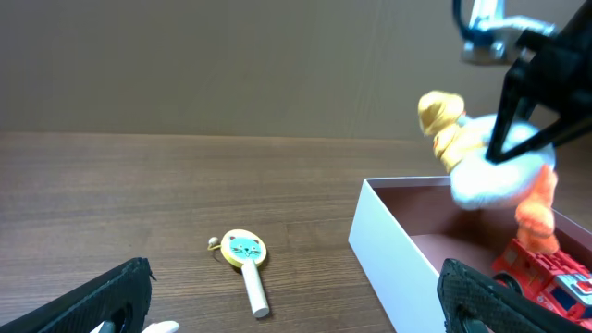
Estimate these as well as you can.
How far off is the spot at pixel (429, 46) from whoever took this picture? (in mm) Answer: The camera is 588 mm from the spot at pixel (429, 46).
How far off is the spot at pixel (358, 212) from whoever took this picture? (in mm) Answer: The camera is 331 mm from the spot at pixel (358, 212).
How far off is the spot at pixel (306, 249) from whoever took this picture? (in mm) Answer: The camera is 349 mm from the spot at pixel (306, 249).
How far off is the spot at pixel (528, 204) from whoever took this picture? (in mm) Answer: The camera is 244 mm from the spot at pixel (528, 204).
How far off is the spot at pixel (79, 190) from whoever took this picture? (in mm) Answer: The camera is 396 mm from the spot at pixel (79, 190).
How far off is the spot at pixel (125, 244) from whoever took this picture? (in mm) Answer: The camera is 323 mm from the spot at pixel (125, 244).
